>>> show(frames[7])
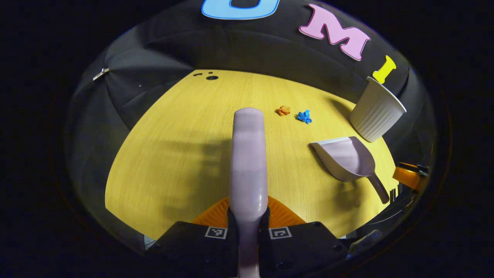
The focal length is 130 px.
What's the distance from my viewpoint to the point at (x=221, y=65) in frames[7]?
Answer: 19.6 inches
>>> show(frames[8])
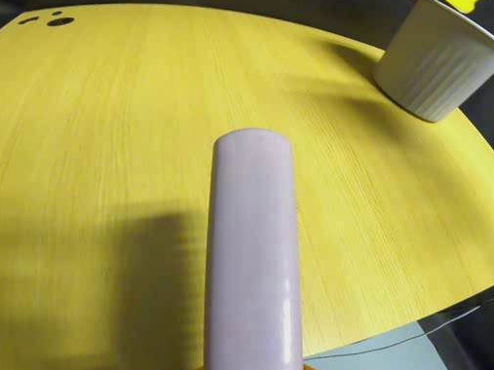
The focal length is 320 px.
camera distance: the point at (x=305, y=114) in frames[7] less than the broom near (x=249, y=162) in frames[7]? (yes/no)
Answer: No
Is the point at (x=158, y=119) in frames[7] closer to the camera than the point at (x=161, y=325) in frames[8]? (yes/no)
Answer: No
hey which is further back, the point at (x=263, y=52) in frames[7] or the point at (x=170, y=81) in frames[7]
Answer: The point at (x=170, y=81) in frames[7]
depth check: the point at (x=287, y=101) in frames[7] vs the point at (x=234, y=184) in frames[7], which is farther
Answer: The point at (x=287, y=101) in frames[7]
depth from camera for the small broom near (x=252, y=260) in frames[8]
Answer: 4.4 inches
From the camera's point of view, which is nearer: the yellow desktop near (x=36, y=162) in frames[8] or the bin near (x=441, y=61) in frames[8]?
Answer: The yellow desktop
